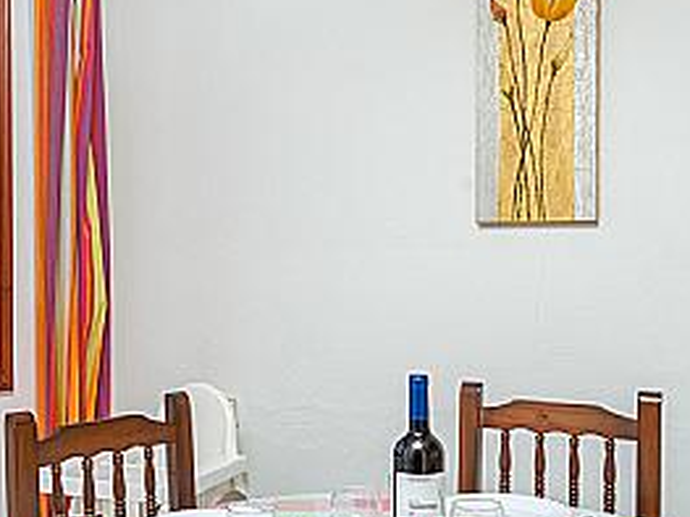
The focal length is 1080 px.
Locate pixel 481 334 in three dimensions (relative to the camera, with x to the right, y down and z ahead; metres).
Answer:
(0.35, 0.19, 2.73)

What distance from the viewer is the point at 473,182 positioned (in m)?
2.74

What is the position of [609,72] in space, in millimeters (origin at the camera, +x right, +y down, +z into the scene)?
(631, -439, 2614)

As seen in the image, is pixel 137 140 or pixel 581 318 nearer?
pixel 581 318

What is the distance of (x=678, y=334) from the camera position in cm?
254

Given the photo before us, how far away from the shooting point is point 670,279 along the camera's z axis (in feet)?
8.35

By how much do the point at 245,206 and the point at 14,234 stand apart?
618mm

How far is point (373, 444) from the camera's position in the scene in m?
2.83

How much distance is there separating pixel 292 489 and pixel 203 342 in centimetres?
48

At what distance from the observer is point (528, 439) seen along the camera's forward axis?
267 cm

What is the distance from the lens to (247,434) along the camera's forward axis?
2.98m

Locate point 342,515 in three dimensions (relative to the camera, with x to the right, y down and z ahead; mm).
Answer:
(-4, 412, 1708)

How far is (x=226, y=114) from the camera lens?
3.05m

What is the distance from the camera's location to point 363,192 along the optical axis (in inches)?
113

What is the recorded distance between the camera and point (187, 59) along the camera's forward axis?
310 cm

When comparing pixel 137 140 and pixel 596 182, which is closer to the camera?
pixel 596 182

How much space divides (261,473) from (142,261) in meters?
0.70

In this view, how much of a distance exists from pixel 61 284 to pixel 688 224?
5.13 ft

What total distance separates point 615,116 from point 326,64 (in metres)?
0.78

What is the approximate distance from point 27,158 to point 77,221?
0.78 ft
